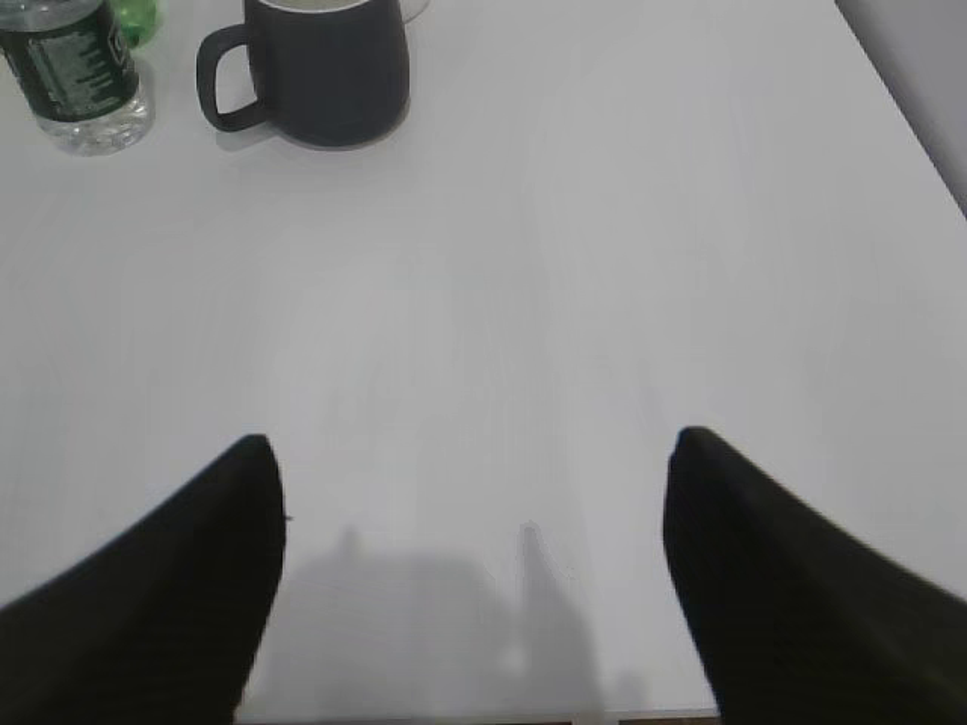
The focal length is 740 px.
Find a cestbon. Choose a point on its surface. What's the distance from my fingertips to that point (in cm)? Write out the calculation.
Where the fingertips would meet: at (479, 490), depth: about 12.1 cm
Cestbon: at (73, 83), depth: about 37.7 cm
Forward = object depth - fingertip depth = 37.7 - 12.1 = 25.6 cm
Right of the fingertips: about -20.7 cm
Down from the fingertips: about -15.2 cm
Distance = sqrt(forward^2 + right^2 + down^2) = sqrt(25.6^2 + (-20.7)^2 + (-15.2)^2) = 36.3 cm
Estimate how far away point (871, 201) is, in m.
0.41
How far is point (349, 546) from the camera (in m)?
0.29
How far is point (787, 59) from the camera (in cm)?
48.3
